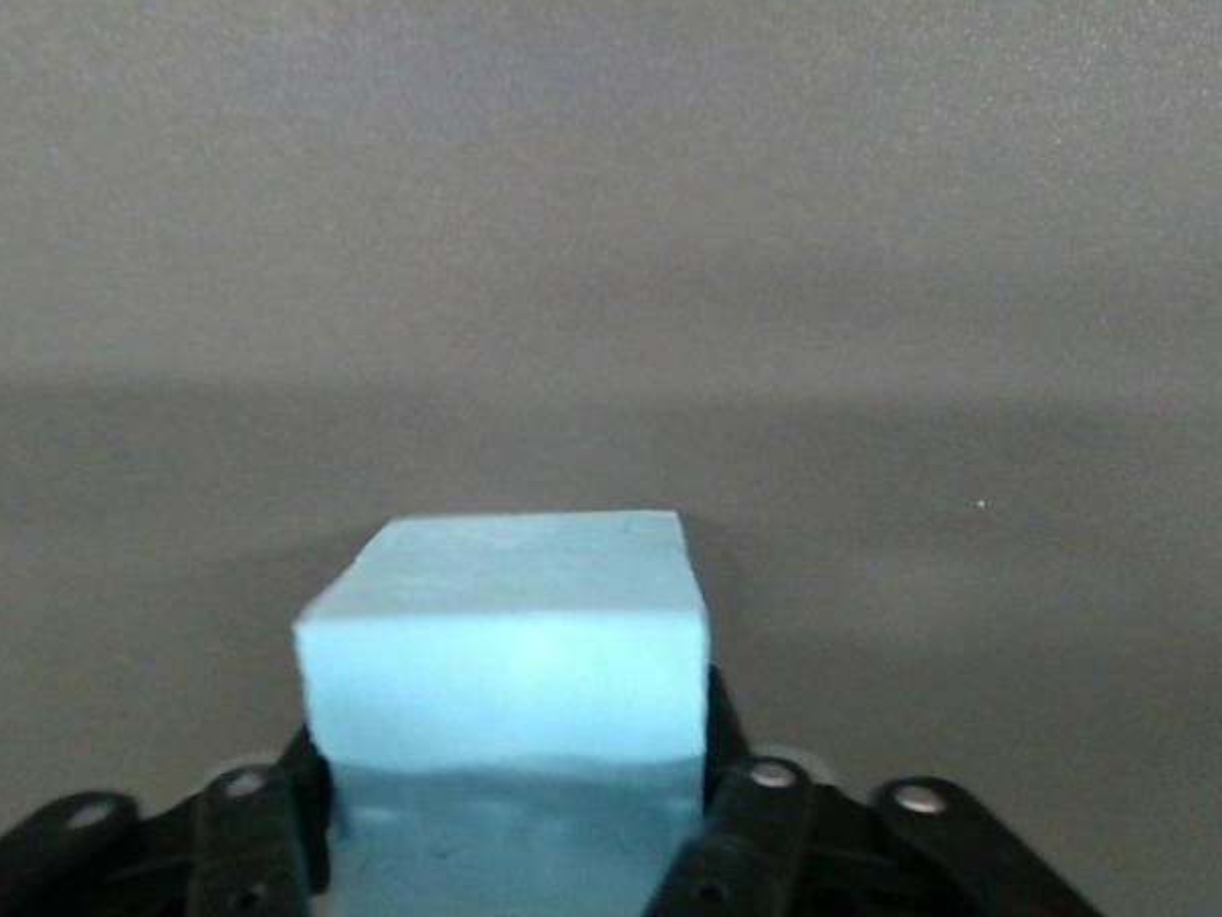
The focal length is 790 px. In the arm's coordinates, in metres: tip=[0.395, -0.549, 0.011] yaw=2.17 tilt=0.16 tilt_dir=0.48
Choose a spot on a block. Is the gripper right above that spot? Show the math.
Block: pixel (505, 665)
Where the gripper would land: (532, 736)
Offset right in the image ~ 0.001 m
Offset up in the image ~ 0.038 m
Image right, in the arm's axes = (cos(yaw), sin(yaw)) = (cos(2.17), sin(2.17)) = (-0.564, 0.826)
Image up, in the arm's axes = (-sin(yaw), cos(yaw)) = (-0.826, -0.564)
Move = offset right * image right + offset up * image up = 0.001 * (-0.564, 0.826) + 0.038 * (-0.826, -0.564) = (-0.032, -0.021) m
Target = tip + move = (0.395, -0.549) + (-0.032, -0.021) = (0.363, -0.570) m
Length of the move = sqrt((-0.032)**2 + (-0.021)**2) = 0.038 m
Lined up (within 0.02 m)? 0.038 >= 0.02, so no
